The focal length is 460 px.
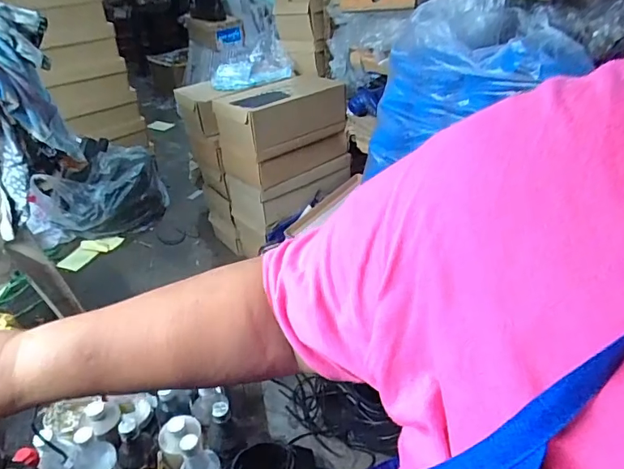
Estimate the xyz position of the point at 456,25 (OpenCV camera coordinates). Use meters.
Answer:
(0.250, -0.360, 0.800)

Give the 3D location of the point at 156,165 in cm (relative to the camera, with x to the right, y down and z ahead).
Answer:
(-66.9, -29.4, 198.1)

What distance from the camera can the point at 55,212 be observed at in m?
1.501

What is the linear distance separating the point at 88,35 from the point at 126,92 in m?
0.232

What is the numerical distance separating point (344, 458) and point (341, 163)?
76.9 centimetres

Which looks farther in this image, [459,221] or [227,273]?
[227,273]

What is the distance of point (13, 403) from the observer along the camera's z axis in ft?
1.019

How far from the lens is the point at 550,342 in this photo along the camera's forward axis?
0.582 feet

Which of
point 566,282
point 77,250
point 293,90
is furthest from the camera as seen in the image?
point 77,250

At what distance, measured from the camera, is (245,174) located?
1.238m

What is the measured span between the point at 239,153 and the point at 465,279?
1.023 meters

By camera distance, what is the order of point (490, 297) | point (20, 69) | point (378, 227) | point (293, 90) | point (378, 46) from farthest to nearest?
point (293, 90) > point (378, 46) > point (20, 69) > point (378, 227) > point (490, 297)

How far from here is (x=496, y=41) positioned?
79.2cm

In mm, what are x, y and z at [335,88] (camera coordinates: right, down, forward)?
(66, -402, 1271)

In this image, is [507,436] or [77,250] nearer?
[507,436]

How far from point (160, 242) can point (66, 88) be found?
653 millimetres

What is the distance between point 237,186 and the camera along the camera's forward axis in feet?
4.149

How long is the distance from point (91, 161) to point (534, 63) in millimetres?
1362

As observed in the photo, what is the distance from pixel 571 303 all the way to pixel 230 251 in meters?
1.388

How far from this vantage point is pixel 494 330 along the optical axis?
0.643ft

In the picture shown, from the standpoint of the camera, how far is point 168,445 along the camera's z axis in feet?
2.617

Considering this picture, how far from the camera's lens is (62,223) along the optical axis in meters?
1.519

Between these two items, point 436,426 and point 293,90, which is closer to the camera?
point 436,426
